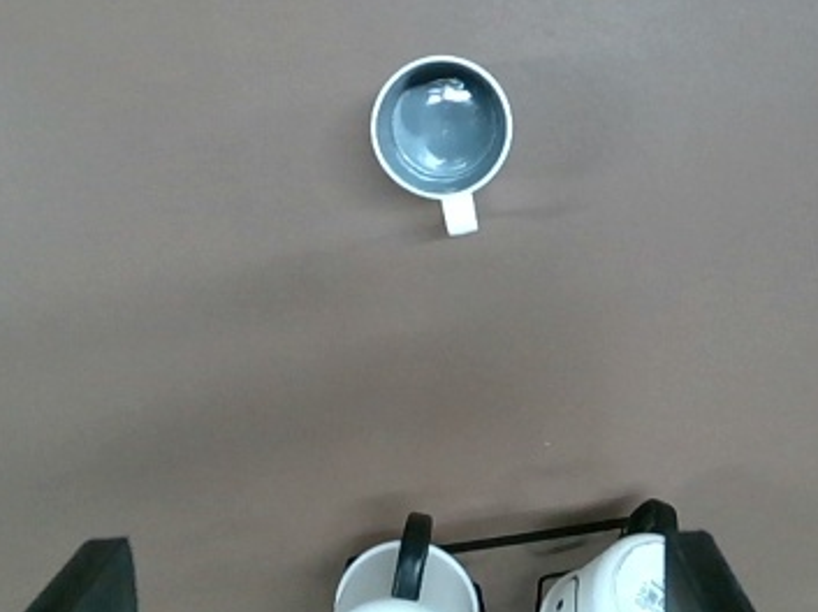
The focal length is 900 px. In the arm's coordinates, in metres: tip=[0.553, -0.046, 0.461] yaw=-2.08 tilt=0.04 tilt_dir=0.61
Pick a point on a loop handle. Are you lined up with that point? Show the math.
Loop handle: at (459, 216)
Spot straight below the gripper: (461, 245)
Offset right in the image ≈ 0.001 m
Offset up in the image ≈ 0.026 m
Image right, in the arm's axes = (cos(yaw), sin(yaw)) = (cos(-2.08), sin(-2.08)) = (-0.487, -0.873)
Image up, in the arm's axes = (-sin(yaw), cos(yaw)) = (0.873, -0.487)
Move = offset right * image right + offset up * image up = 0.001 * (-0.487, -0.873) + 0.026 * (0.873, -0.487) = (0.022, -0.014) m
Goal = tip + move = (0.553, -0.046) + (0.022, -0.014) = (0.575, -0.060) m
Distance to move = sqrt(0.022^2 + (-0.014)^2) = 0.026 m
Lined up (within 0.02 m)? 0.026 >= 0.02, so no
